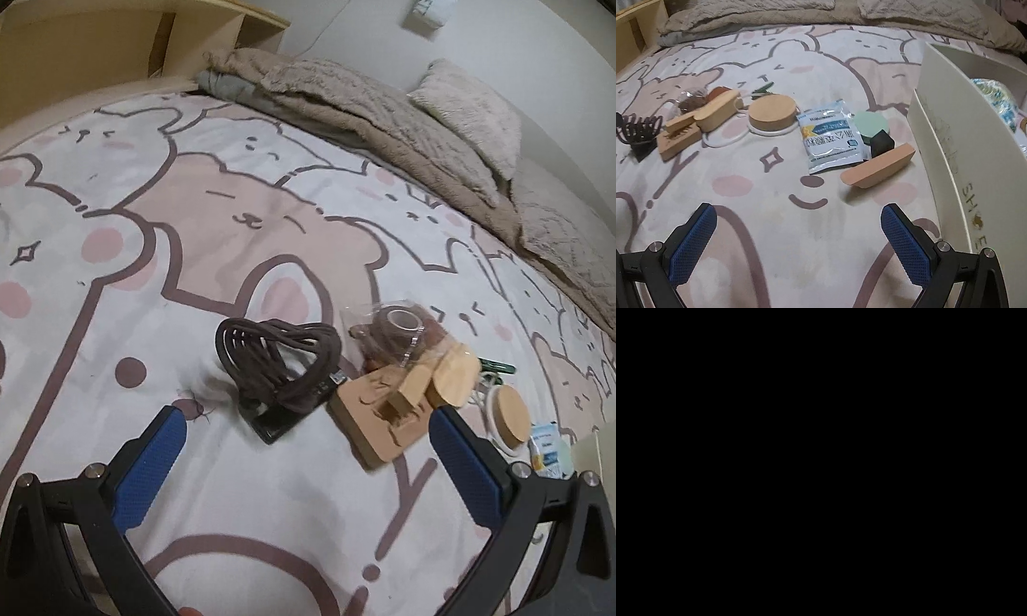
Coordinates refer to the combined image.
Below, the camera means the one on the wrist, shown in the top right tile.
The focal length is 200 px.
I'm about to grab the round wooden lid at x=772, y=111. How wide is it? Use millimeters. 64 mm
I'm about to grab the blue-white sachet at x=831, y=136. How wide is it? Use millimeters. 67 mm
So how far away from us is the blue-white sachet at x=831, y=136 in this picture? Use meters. 0.221 m
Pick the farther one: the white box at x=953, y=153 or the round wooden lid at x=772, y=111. the round wooden lid
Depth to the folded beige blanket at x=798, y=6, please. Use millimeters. 597 mm
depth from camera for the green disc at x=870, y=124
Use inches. 9.1 in
